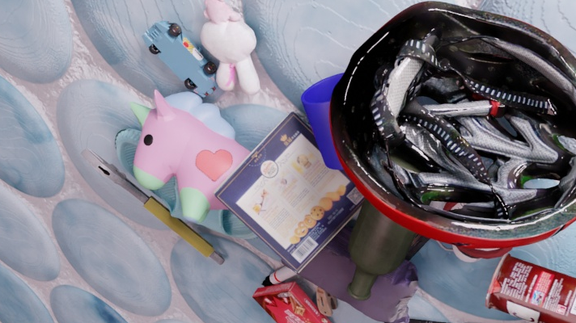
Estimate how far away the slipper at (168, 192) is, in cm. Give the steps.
Opposite edges: (120, 130), (243, 238)
Physical span across the view ≈ 24.1 cm
Apparent span = √((243 − 120)² + (238 − 130)²) = 164 px
Focal length ≈ 740 px
Depth = focal length × physical span / apparent span = 740 × 24.1 / 164 = 108.7 cm
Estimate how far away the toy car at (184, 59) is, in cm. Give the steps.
Opposite edges: (151, 25), (215, 90)
Physical span across the view ≈ 11.5 cm
Apparent span = √((215 − 151)² + (90 − 25)²) = 91 px
Depth = focal length × physical span / apparent span = 740 × 11.5 / 91 = 93.5 cm
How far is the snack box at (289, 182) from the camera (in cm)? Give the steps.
Opposite edges: (252, 151), (337, 234)
Physical span across the view ≈ 14.8 cm
Apparent span = √((337 − 252)² + (234 − 151)²) = 119 px
Depth = focal length × physical span / apparent span = 740 × 14.8 / 119 = 92.0 cm
